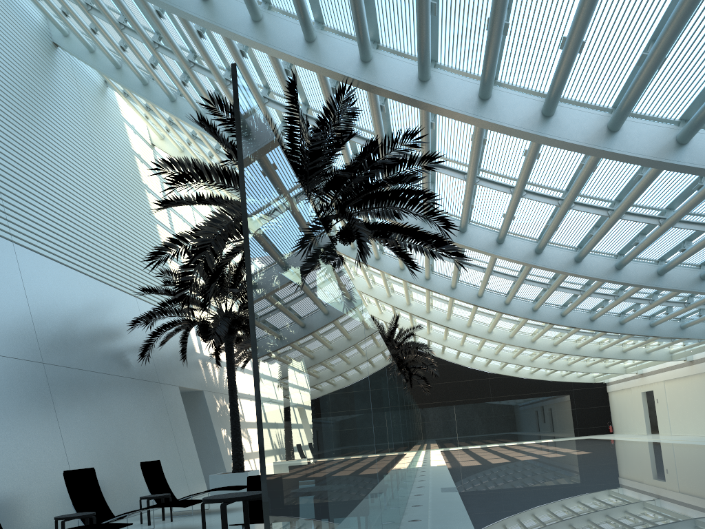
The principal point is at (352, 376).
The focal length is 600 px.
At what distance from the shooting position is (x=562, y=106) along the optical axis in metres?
8.77

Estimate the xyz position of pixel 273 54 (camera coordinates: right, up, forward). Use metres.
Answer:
(-1.26, 5.15, 9.59)

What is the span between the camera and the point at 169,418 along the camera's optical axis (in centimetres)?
1637

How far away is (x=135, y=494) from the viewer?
13.3 metres

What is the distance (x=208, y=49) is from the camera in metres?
12.4

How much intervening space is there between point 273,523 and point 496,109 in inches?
336

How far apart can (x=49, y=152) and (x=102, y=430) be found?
7.11 m

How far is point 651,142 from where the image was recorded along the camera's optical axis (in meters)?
8.55

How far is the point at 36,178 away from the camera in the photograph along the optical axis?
13.6m

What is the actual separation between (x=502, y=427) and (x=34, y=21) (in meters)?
30.5

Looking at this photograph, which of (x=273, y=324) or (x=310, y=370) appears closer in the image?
(x=273, y=324)

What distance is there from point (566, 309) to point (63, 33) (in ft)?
55.7

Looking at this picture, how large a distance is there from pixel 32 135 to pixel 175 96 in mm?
4006

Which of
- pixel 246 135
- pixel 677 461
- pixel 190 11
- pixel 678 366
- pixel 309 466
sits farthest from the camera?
pixel 678 366

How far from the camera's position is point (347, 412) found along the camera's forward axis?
4113 millimetres

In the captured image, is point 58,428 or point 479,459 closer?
point 58,428

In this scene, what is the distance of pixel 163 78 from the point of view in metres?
16.2

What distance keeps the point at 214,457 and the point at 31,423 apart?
9.06 m

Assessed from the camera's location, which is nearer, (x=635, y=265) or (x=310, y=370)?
(x=310, y=370)

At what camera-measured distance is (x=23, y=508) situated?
973 cm

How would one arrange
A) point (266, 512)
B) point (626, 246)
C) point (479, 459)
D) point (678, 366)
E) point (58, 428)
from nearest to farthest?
point (266, 512)
point (58, 428)
point (626, 246)
point (479, 459)
point (678, 366)

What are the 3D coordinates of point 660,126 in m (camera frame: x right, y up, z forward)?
(4.39, 3.56, 8.56)

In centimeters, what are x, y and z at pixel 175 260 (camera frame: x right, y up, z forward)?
(-624, 406, 2112)
